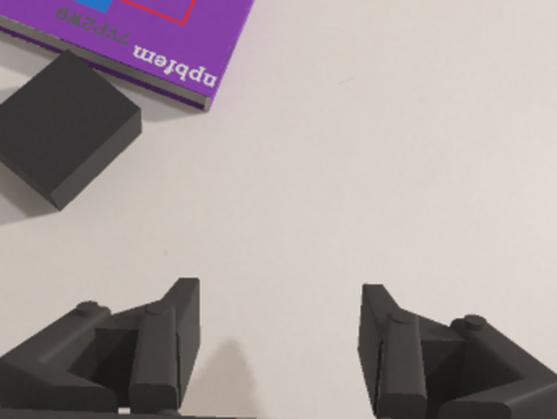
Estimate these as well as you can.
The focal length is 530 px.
line length point (96,194) to the block at (60,129) ... 0.027 meters
point (60,0) camera range ... 0.192 meters
nearer the camera, the block at (60,129) or point (159,80) ... The block at (60,129)
farther one between point (262,276) and point (353,18) ... Point (353,18)
depth excess of point (556,34) over point (450,195) ... 0.039 meters
camera depth of point (96,194) ... 0.187 meters
3D dist point (60,0) to point (450,195) ... 0.167 meters
3D distance between point (353,18) and point (159,80) ... 0.092 meters
